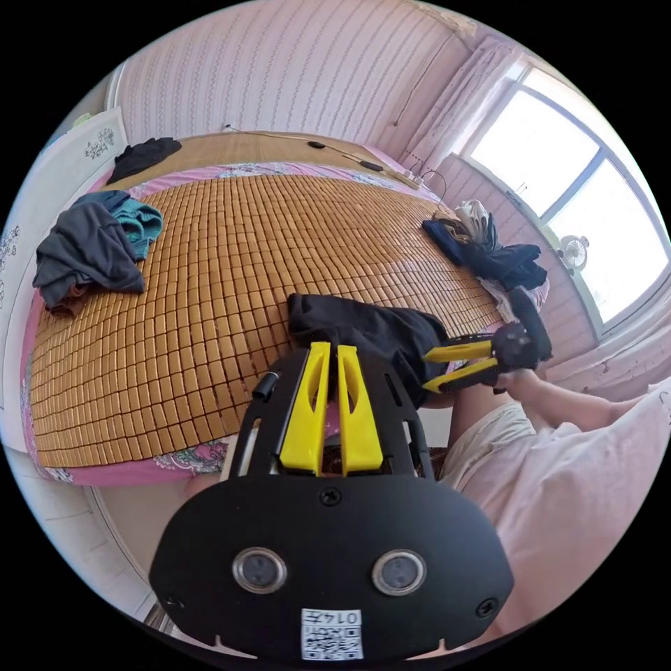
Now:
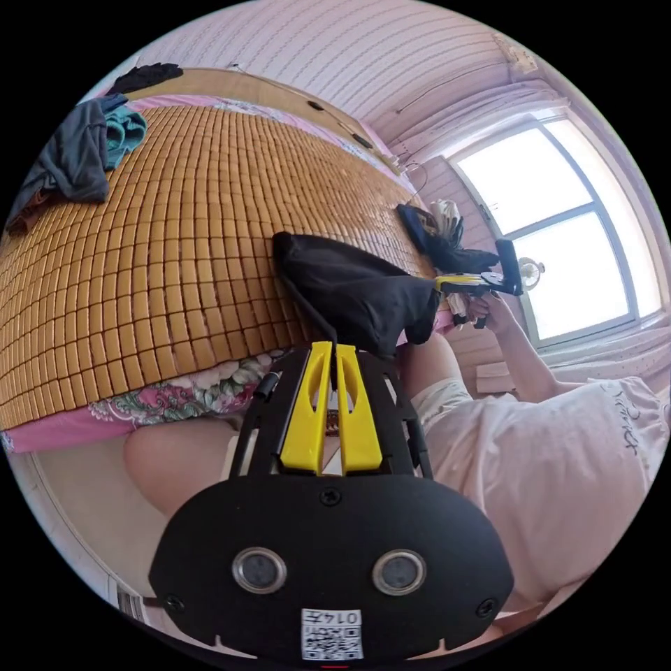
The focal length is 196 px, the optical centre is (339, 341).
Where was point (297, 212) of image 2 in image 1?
[318, 266]
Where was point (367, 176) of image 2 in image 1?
[384, 202]
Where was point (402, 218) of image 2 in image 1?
[430, 235]
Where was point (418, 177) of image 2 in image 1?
[436, 184]
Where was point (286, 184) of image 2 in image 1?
[303, 239]
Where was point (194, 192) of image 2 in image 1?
[220, 271]
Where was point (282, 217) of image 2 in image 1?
[304, 276]
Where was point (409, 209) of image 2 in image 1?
[434, 223]
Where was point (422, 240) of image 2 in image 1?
[456, 252]
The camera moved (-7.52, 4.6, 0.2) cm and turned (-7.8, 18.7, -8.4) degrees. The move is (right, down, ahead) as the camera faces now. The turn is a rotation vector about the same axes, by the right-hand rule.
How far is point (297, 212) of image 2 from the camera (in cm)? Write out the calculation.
In image 1: (318, 266)
Lens distortion: too large to triangulate
Depth ≈ 46.6 cm
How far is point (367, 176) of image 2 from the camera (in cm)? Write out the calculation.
In image 1: (384, 202)
Lens distortion: too large to triangulate
Depth ≈ 84.5 cm
